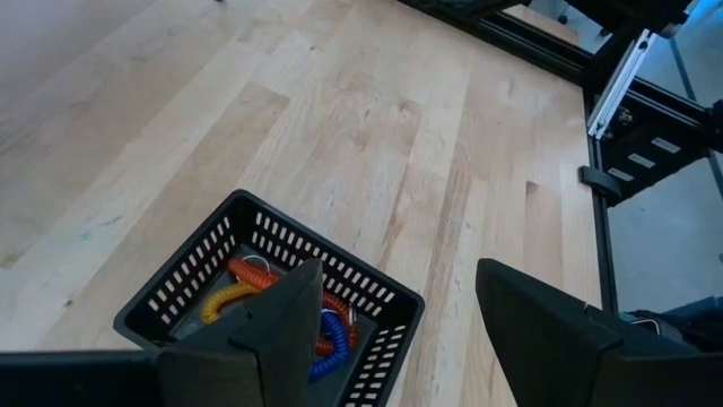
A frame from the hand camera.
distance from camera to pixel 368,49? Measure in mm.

about 471 mm

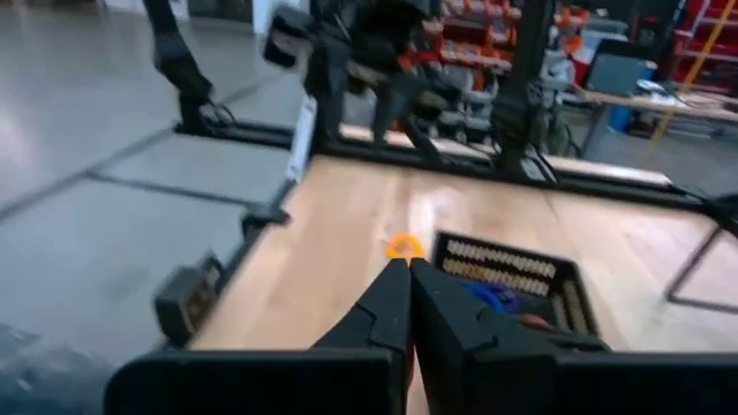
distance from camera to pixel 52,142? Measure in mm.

about 2387 mm

